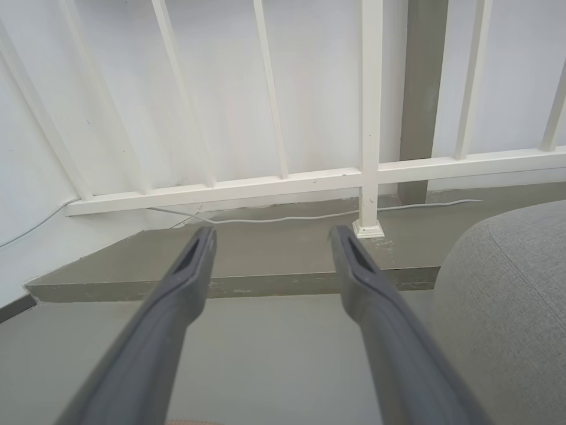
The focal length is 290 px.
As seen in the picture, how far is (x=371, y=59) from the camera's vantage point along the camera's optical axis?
0.578 meters

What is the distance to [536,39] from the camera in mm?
625

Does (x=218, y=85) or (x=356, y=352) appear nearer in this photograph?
(x=356, y=352)

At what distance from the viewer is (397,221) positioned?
0.826m

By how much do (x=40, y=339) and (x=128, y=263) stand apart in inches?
11.47

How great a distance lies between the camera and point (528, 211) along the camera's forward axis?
37.5 centimetres

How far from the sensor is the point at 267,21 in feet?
2.468

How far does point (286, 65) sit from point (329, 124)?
0.213 m

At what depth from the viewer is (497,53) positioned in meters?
0.665

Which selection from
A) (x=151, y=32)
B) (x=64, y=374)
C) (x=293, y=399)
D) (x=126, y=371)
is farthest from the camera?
(x=151, y=32)

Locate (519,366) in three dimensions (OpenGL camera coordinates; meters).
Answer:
(0.228, -0.148, -0.284)

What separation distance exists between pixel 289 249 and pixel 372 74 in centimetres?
45.5

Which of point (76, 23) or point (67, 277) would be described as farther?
point (67, 277)

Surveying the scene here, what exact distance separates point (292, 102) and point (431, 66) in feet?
1.207

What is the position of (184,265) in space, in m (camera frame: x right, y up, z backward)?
(-0.030, -0.016, -0.087)

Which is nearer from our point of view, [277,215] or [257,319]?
[257,319]

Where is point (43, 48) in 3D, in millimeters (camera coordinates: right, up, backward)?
(-600, 413, -658)

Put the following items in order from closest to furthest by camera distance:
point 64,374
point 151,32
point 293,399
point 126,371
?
point 126,371 → point 293,399 → point 64,374 → point 151,32

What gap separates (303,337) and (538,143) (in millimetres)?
749

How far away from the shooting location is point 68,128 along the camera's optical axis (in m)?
0.748

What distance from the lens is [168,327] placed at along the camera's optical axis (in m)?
0.067

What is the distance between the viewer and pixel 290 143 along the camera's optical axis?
92.4 cm

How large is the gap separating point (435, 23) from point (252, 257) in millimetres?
729
